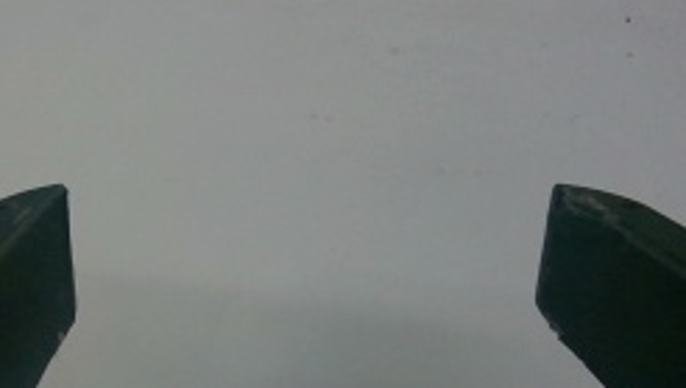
**I want to know how far point (255,121) is from the camera. I need it in millimetres. Reply in plain English.**
Relative to the camera, point (255,121) sits at a depth of 230 millimeters.

**Report the depth difference of point (428,341) with respect to point (645,341). I need it in millimetres. Reply in plain English.**
How much farther point (428,341) is than point (645,341) from the camera: 93 millimeters.

**camera to point (377,107) distance pls
I need it in millimetres. Reply in plain English.**
The estimated depth of point (377,107) from the camera is 237 millimeters.

